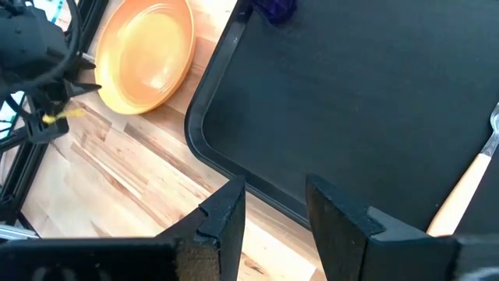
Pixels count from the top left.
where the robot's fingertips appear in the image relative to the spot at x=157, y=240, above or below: above
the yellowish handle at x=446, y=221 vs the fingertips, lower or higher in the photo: lower
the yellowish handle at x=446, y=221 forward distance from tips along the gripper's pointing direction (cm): 13
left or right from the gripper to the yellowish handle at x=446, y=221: right
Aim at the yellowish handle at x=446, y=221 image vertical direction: down
